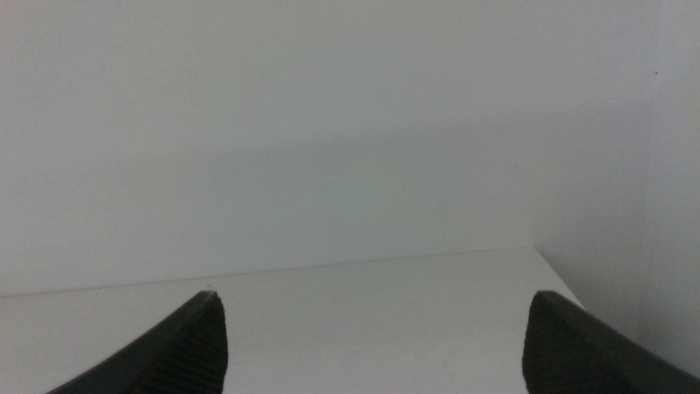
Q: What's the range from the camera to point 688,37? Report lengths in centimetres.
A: 50.4 cm.
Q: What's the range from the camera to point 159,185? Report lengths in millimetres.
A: 631 mm.
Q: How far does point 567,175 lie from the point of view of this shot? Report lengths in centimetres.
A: 61.6 cm.
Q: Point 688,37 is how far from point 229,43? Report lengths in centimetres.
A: 48.9 cm.
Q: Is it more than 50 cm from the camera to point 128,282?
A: Yes.
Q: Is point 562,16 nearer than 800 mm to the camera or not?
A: Yes.
